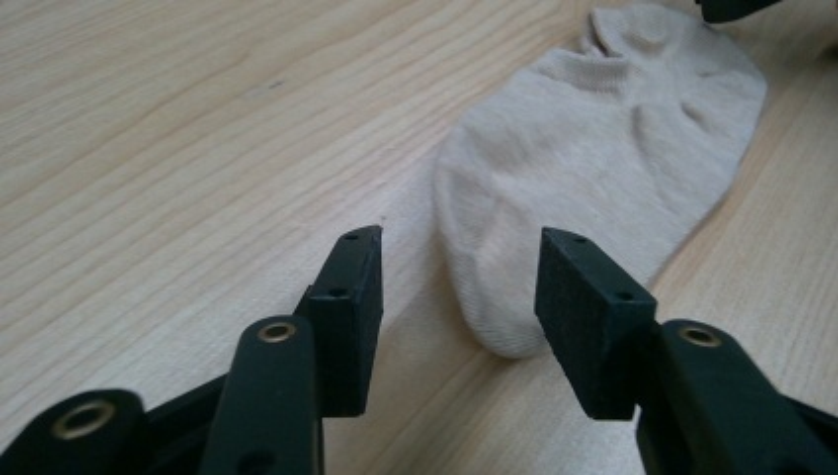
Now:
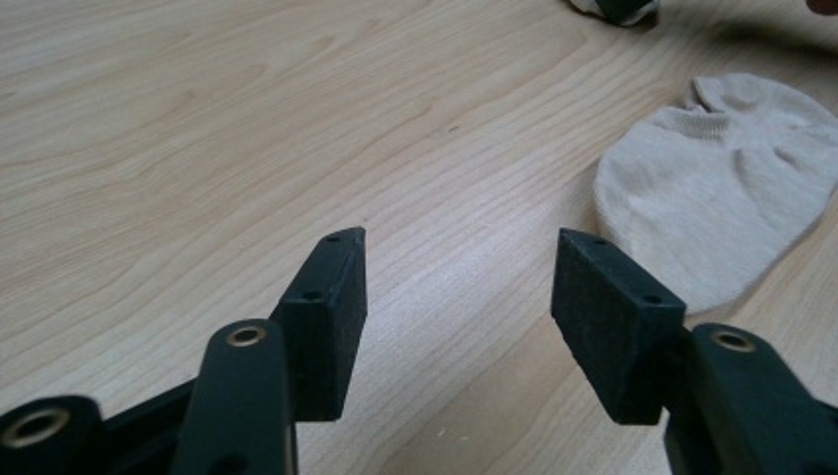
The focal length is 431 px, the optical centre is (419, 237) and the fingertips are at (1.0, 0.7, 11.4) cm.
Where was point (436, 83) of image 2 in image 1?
[263, 19]
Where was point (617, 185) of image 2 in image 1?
[474, 162]
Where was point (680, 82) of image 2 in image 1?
[580, 15]
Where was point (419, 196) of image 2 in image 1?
[212, 187]
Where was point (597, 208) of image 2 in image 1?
[437, 200]
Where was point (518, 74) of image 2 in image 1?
[377, 5]
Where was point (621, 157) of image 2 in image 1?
[484, 123]
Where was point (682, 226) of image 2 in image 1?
[558, 216]
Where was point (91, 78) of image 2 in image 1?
out of view
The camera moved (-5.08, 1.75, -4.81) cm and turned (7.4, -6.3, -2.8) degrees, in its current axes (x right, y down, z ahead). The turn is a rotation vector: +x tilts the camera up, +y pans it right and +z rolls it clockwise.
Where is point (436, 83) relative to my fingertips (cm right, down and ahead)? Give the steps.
Match in image 1: (263, 19)
Lens distortion: small
Without the rotation = (263, 19) rotated by (-7.4, 6.3, 2.8) degrees = (330, 85)
Parallax in x = 330 - 436 = -106 px
Pixels from centre = 330 - 419 = -89 px
Depth = (focal length * move right - pixels from centre * move ahead) / parallax = (431 * (-5.08) - (-89) * (-4.81)) / (-106) = (-2189.48 - 428.09) / (-106) = -2617.57 / (-106) = 24.7 cm
Right of the camera = (x - centre x) * depth / focal length = (436 - 419) * 24.7 / 431 = 1.0 cm
Down from the camera = (y - centre y) * depth / focal length = (83 - 237) * 24.7 / 431 = -8.8 cm
From the fingertips = (right, down, depth) - fingertips = (1.0, -8.8, 24.7) - (1.0, 0.7, 11.4) = (0.0, -9.5, 13.3) cm
Would the fingertips close on that exact spot? no
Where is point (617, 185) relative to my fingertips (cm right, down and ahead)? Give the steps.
Match in image 1: (474, 162)
Lens distortion: small
Without the rotation = (474, 162) rotated by (-7.4, 6.3, 2.8) degrees = (524, 221)
Parallax in x = 524 - 617 = -93 px
Pixels from centre = 524 - 419 = 105 px
Depth = (focal length * move right - pixels from centre * move ahead) / parallax = (431 * (-5.08) - 105 * (-4.81)) / (-93) = (-2189.48 - (-505.05)) / (-93) = -1684.43 / (-93) = 18.1 cm
Right of the camera = (x - centre x) * depth / focal length = (617 - 419) * 18.1 / 431 = 8.3 cm
Down from the camera = (y - centre y) * depth / focal length = (185 - 237) * 18.1 / 431 = -2.2 cm
From the fingertips = (right, down, depth) - fingertips = (8.3, -2.2, 18.1) - (1.0, 0.7, 11.4) = (7.3, -2.9, 6.7) cm
Would the fingertips close on that exact spot? no
